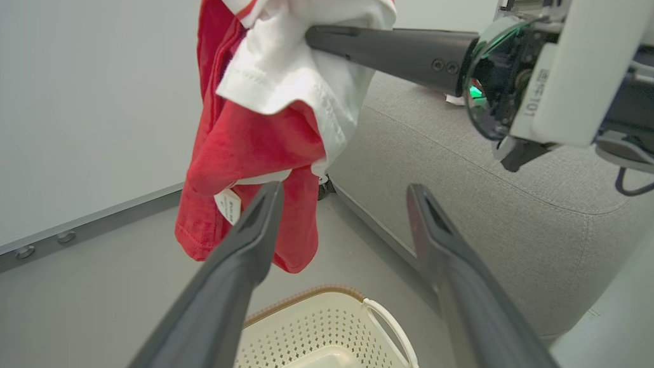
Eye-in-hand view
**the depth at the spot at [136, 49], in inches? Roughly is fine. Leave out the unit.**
25

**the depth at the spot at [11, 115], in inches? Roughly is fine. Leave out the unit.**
22

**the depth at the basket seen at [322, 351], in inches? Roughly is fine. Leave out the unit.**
21

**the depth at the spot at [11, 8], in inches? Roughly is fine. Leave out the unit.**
19

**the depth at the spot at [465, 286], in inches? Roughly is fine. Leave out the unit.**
3

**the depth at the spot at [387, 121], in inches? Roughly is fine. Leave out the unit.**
22

